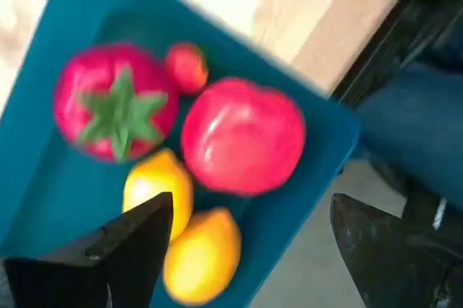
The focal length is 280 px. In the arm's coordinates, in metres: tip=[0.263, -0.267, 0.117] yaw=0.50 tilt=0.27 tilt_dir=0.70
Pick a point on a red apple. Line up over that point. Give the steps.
Red apple: pixel (243, 135)
Going straight down, the gripper lands at: (204, 156)
Error right in the picture ~ 0.022 m
Error up in the picture ~ 0.014 m
Picture right, in the arm's axes = (cos(yaw), sin(yaw)) = (cos(0.50), sin(0.50)) = (0.878, 0.479)
Picture up, in the arm's axes = (-sin(yaw), cos(yaw)) = (-0.479, 0.878)
Move = error right * picture right + error up * picture up = 0.022 * (0.878, 0.479) + 0.014 * (-0.479, 0.878) = (0.013, 0.023) m
Goal = tip + move = (0.263, -0.267) + (0.013, 0.023) = (0.276, -0.244) m
Length of the move = sqrt(0.013**2 + 0.023**2) = 0.026 m
Already lined up (within 0.02 m)? 0.026 >= 0.02, so no
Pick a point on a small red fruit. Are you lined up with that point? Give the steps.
Small red fruit: pixel (188, 66)
Going straight down, the gripper lands at: (204, 156)
Error right in the picture ~ -0.006 m
Error up in the picture ~ 0.054 m
Picture right, in the arm's axes = (cos(yaw), sin(yaw)) = (cos(0.50), sin(0.50)) = (0.878, 0.479)
Picture up, in the arm's axes = (-sin(yaw), cos(yaw)) = (-0.479, 0.878)
Move = error right * picture right + error up * picture up = -0.006 * (0.878, 0.479) + 0.054 * (-0.479, 0.878) = (-0.031, 0.045) m
Goal = tip + move = (0.263, -0.267) + (-0.031, 0.045) = (0.232, -0.222) m
Length of the move = sqrt((-0.031)**2 + 0.045**2) = 0.055 m
Lined up (within 0.02 m)? 0.055 >= 0.02, so no
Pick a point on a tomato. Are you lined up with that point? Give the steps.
Tomato: pixel (117, 101)
Going straight down, the gripper lands at: (204, 156)
Error right in the picture ~ -0.048 m
Error up in the picture ~ 0.037 m
Picture right, in the arm's axes = (cos(yaw), sin(yaw)) = (cos(0.50), sin(0.50)) = (0.878, 0.479)
Picture up, in the arm's axes = (-sin(yaw), cos(yaw)) = (-0.479, 0.878)
Move = error right * picture right + error up * picture up = -0.048 * (0.878, 0.479) + 0.037 * (-0.479, 0.878) = (-0.060, 0.009) m
Goal = tip + move = (0.263, -0.267) + (-0.060, 0.009) = (0.203, -0.258) m
Length of the move = sqrt((-0.060)**2 + 0.009**2) = 0.061 m
Lined up (within 0.02 m)? 0.061 >= 0.02, so no
